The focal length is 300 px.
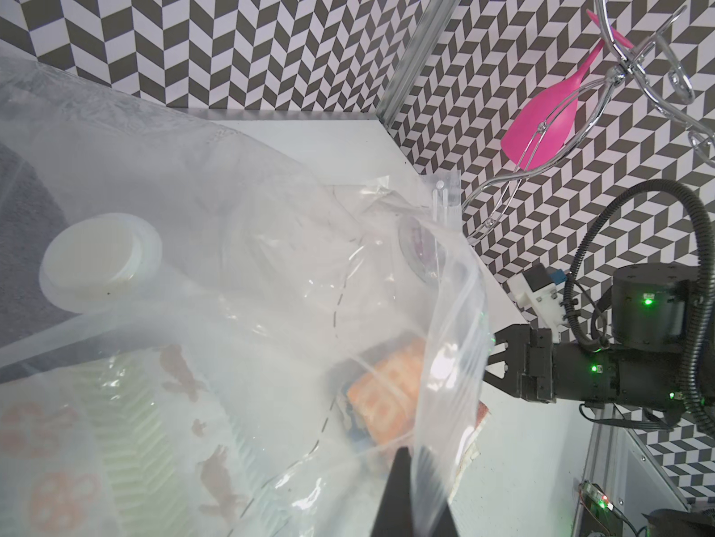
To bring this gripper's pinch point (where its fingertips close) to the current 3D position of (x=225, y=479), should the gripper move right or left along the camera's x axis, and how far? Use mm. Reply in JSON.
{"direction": "left", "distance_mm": 105}

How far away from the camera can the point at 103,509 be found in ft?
0.590

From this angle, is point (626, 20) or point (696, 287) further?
point (626, 20)

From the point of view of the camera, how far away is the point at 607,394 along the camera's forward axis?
0.238 metres

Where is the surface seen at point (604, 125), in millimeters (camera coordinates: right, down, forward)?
(396, -215, 443)

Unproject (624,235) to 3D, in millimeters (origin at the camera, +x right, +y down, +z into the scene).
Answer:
(462, -54, 468)

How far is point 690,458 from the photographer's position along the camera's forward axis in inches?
18.85

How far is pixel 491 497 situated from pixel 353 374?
0.224 meters

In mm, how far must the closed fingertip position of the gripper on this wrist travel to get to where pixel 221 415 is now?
198

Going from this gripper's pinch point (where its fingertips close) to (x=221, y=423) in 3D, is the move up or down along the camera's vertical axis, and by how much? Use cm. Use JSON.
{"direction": "down", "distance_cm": 5.8}

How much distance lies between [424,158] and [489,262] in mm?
263

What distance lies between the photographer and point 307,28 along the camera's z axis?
0.442 meters

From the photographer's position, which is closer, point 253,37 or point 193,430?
point 193,430

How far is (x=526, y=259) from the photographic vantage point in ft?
1.960

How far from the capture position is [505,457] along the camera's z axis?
375 mm

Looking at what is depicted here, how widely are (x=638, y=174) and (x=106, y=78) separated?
0.716 metres

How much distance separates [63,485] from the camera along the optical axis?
0.579 feet

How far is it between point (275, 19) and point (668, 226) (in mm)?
639

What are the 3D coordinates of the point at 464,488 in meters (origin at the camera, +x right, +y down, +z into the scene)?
(0.127, 0.242, 0.329)

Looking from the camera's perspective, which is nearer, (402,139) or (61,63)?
(61,63)

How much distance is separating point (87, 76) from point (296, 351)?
342mm

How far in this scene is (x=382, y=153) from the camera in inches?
24.80

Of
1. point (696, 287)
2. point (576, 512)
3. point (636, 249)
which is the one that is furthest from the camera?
point (636, 249)

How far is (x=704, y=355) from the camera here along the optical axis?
0.596 ft

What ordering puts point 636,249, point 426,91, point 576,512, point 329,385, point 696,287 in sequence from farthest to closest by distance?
point 426,91
point 636,249
point 576,512
point 329,385
point 696,287

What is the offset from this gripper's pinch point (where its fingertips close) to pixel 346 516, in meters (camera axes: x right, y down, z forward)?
(-0.020, 0.150, 0.165)

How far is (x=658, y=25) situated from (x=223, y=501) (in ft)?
2.275
